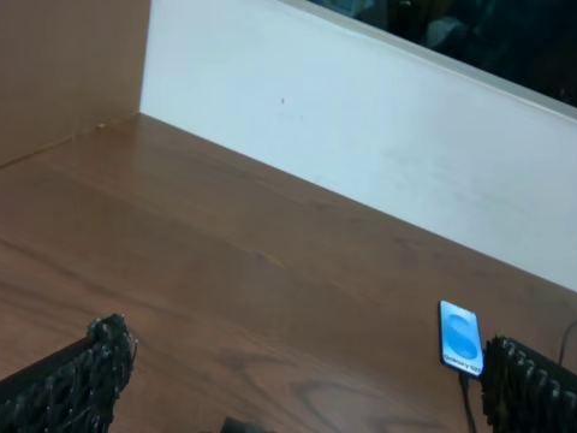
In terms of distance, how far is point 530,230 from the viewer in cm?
88.9

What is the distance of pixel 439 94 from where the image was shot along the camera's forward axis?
31.77 inches

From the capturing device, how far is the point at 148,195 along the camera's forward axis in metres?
0.738

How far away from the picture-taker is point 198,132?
39.17 inches

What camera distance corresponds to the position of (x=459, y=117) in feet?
2.678

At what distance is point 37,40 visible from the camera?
2.097 feet

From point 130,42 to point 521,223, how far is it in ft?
3.190

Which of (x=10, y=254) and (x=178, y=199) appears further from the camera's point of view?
(x=178, y=199)

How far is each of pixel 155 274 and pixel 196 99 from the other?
0.524 meters

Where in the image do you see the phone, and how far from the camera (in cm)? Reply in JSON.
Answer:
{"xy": [459, 337], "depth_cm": 65.4}

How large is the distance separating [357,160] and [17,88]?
0.665 metres

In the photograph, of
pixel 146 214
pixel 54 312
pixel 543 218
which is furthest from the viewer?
pixel 543 218

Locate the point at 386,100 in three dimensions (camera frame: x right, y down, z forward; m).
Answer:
(0.214, -0.252, 0.840)

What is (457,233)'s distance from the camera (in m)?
0.938

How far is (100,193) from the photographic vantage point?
2.294 feet

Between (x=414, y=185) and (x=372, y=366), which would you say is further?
(x=414, y=185)

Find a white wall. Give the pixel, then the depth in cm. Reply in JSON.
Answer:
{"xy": [423, 144], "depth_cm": 86.3}

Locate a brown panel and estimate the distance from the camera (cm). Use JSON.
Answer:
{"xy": [16, 84], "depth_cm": 63.8}

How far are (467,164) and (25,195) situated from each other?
0.854 m

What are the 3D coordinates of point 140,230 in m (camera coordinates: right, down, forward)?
(-0.243, 0.023, 0.650)
